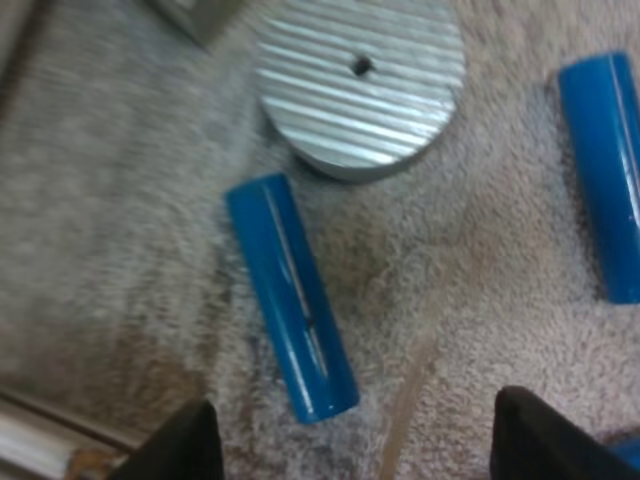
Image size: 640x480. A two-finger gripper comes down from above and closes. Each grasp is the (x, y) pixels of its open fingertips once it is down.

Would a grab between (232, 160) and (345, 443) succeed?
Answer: Yes

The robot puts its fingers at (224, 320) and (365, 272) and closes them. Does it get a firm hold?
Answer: Yes

